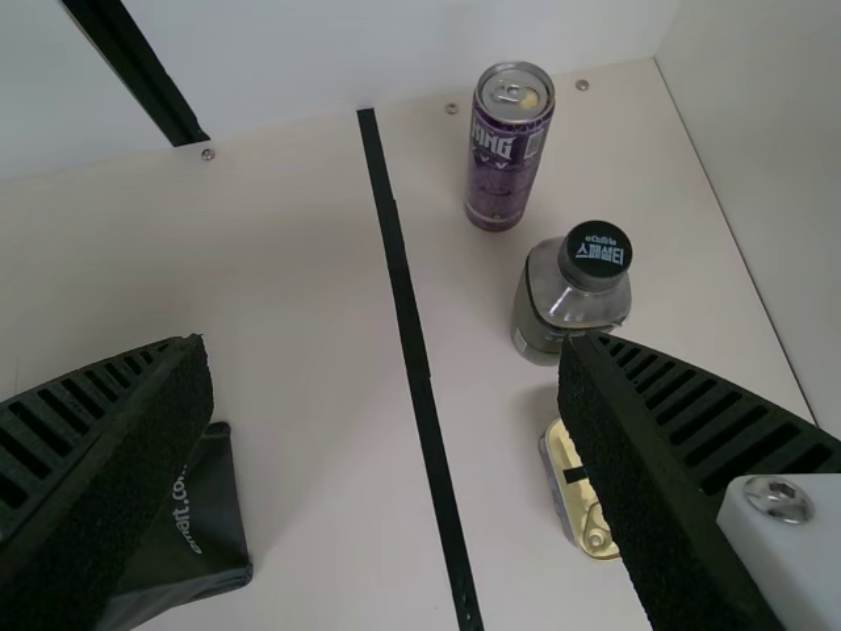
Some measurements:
[request] From the camera's view, which way should the silver screw at (778, 498) be slid if it is meant to get closer to the black strip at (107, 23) sideways: left or right?
[reply] left
[request] Which side of the black strip is the inner side, facing the silver screw at (778, 498), in the image, right or left?
[reply] right
[request] If a cord tied at the lens exactly reached the black strip, would it be too short for the silver screw at (778, 498)?
[reply] no
[request] Suppose a drawer is sized exactly for the silver screw at (778, 498). Could the tin at (515, 92) go in it?
[reply] no
